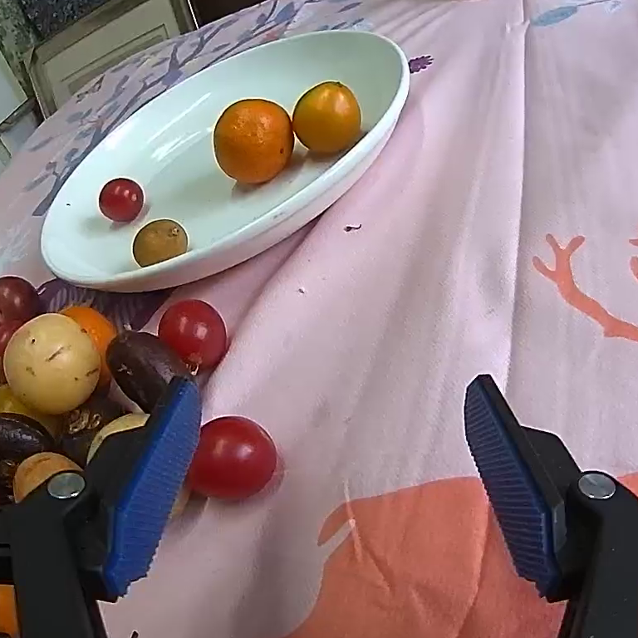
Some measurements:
> Reading the image from its top edge downward, does the orange at pixel 250,139 come after the cherry tomato at pixel 237,455?
no
> Is `depth(the orange at pixel 250,139) - depth(the cherry tomato at pixel 237,455)` negative or positive?
positive
> Turn the image a quarter turn counterclockwise. Which of the cherry tomato at pixel 237,455 or the orange at pixel 250,139 would then be further left?
the orange
